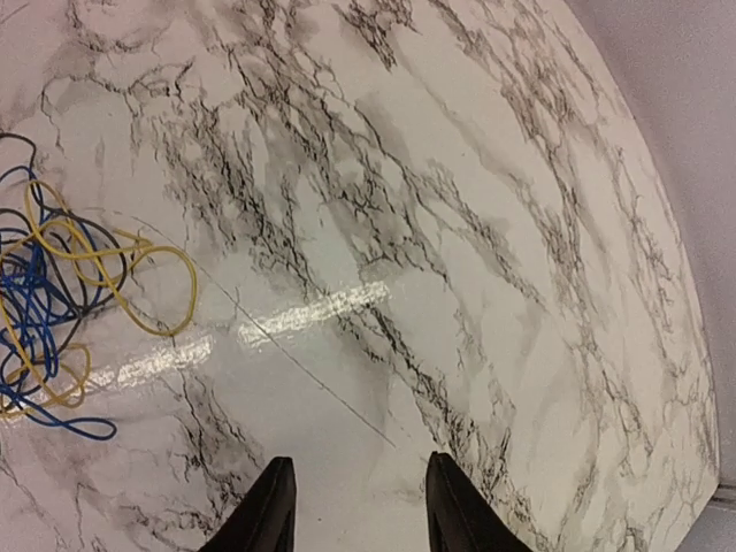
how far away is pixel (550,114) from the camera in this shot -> Approx. 303 mm
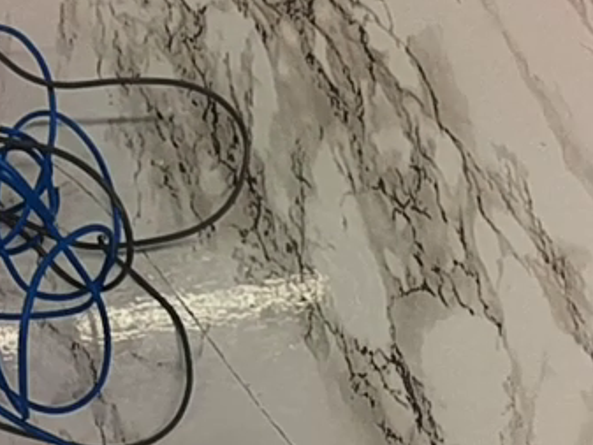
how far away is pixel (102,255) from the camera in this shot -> Approx. 180 mm
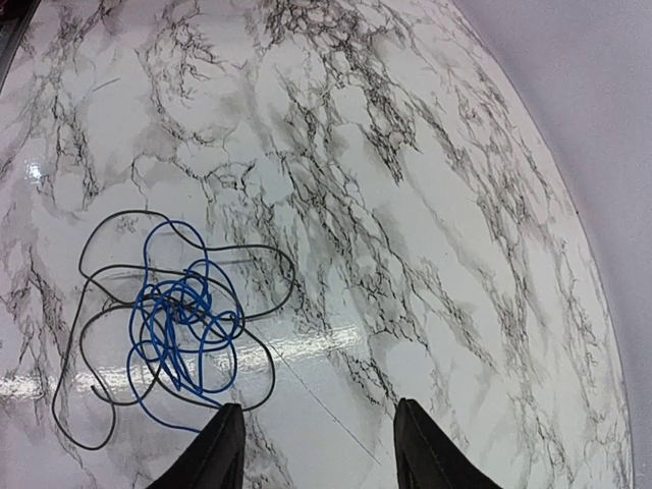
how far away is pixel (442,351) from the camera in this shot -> Approx. 272 mm
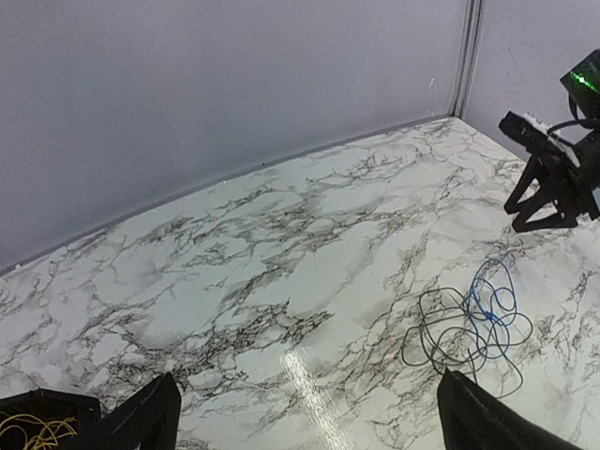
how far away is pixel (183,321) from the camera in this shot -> Approx. 363 mm
